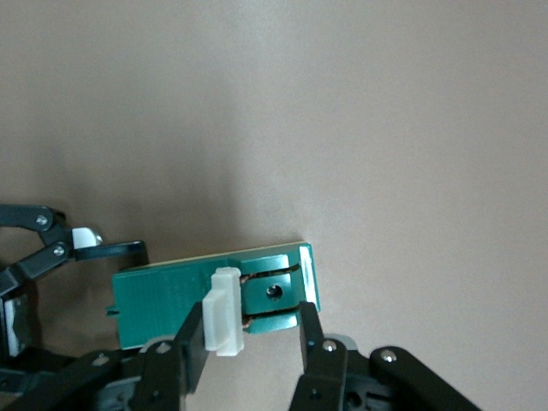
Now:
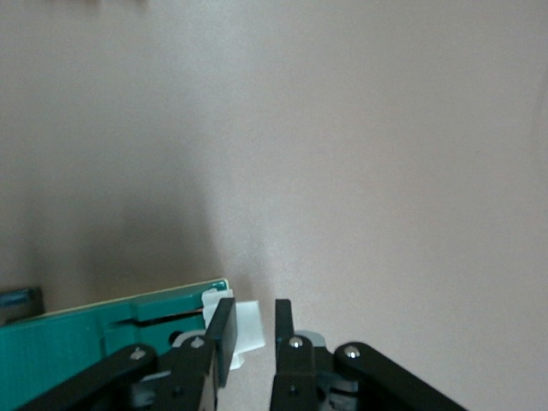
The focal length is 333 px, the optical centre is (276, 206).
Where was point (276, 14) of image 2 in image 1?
out of view
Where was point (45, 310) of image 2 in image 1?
[149, 260]
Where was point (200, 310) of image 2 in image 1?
[295, 267]
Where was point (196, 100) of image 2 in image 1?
[279, 70]
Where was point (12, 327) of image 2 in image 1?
[131, 273]
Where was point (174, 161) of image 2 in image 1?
[259, 129]
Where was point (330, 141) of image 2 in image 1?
[408, 112]
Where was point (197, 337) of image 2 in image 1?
on the gripper
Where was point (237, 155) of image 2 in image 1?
[318, 125]
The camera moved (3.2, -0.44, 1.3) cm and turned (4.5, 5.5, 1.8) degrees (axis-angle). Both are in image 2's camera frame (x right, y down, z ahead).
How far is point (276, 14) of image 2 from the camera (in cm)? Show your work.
Match in image 1: out of view, so can't triangulate
Estimated depth ≈ 25.0 cm
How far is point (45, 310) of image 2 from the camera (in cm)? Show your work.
Match in image 1: (149, 260)
Lens distortion: small
Corrected for the turn = (149, 260) rotated by (-4.5, -5.5, -1.8) degrees = (111, 295)
Parallax in x = 111 - 45 = 66 px
Pixels from centre = 111 - 276 = -165 px
Depth = (focal length · move right - pixels from centre · move ahead) / parallax = (333 · 3.2 - (-165) · 1.3) / 66 = (1065.6 - (-214.5)) / 66 = 1280.1 / 66 = 19.4 cm
